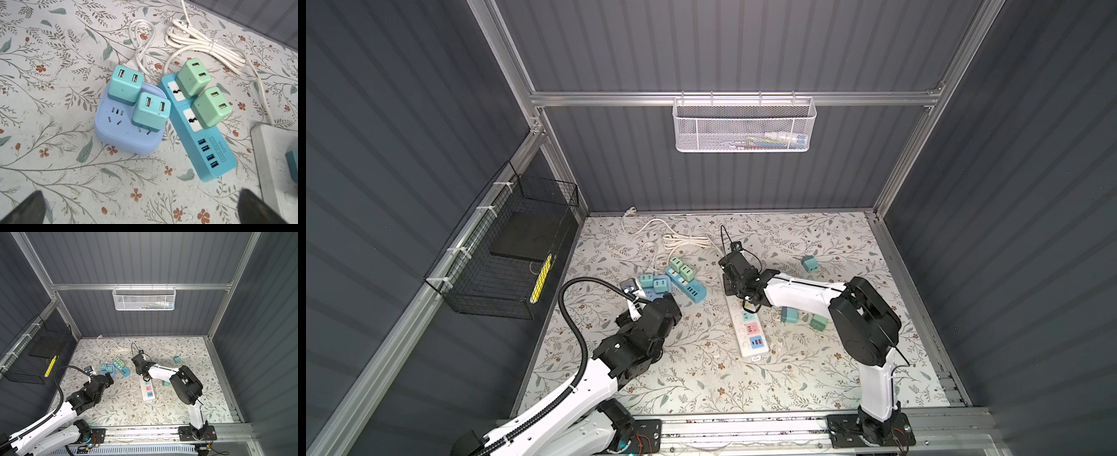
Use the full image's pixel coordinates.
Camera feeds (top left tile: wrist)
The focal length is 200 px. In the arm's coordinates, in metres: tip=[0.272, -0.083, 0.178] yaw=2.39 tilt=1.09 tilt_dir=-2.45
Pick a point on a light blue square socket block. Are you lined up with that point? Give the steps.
Light blue square socket block: pixel (127, 138)
Spot straight below the gripper: (105, 222)
Gap right in the image ≈ 0.016 m
Gap up in the image ≈ 0.085 m
Image right, in the arm's axes = (cos(yaw), sin(yaw)) = (cos(2.39), sin(2.39)) = (-0.731, 0.683)
Image up, in the arm's axes = (-sin(yaw), cos(yaw)) = (-0.683, -0.731)
Move = gap right × image right + gap up × image up = 0.016 × (-0.731, 0.683) + 0.085 × (-0.683, -0.731) = (-0.070, -0.051) m
New position = tip + move = (0.272, -0.083) + (-0.070, -0.051) = (0.202, -0.134) m
Distance to move = √((-0.070)² + (-0.051)²) = 0.087 m
Lined up (within 0.02 m)? 0.087 ≥ 0.02, so no
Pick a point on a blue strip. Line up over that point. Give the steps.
Blue strip: pixel (209, 151)
Spot straight below the gripper: (105, 222)
Gap right in the image ≈ 0.132 m
Gap up in the image ≈ 0.077 m
Image right, in the arm's axes = (cos(yaw), sin(yaw)) = (cos(2.39), sin(2.39)) = (-0.731, 0.683)
Image up, in the arm's axes = (-sin(yaw), cos(yaw)) = (-0.683, -0.731)
Move = gap right × image right + gap up × image up = 0.132 × (-0.731, 0.683) + 0.077 × (-0.683, -0.731) = (-0.149, 0.034) m
New position = tip + move = (0.272, -0.083) + (-0.149, 0.034) = (0.123, -0.049) m
Distance to move = √((-0.149)² + 0.034²) = 0.153 m
Lined up before the move (within 0.02 m)? 0.153 ≥ 0.02, so no
